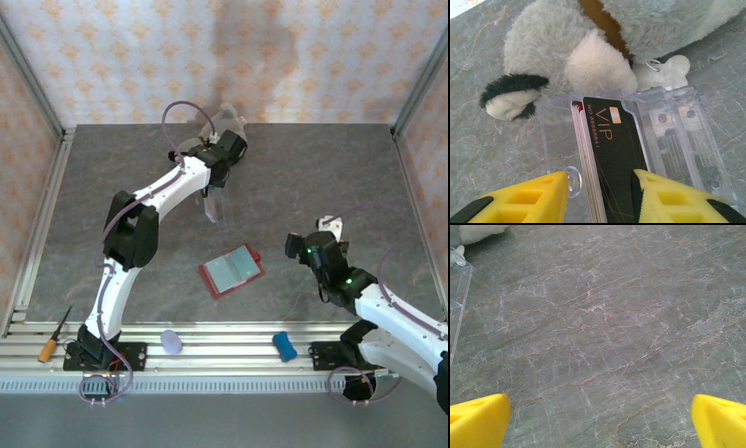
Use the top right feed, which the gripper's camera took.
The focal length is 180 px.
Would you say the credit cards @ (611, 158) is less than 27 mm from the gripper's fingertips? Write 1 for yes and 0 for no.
1
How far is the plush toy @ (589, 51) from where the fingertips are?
The fingertips are 7.7 cm from the plush toy @ (589, 51).
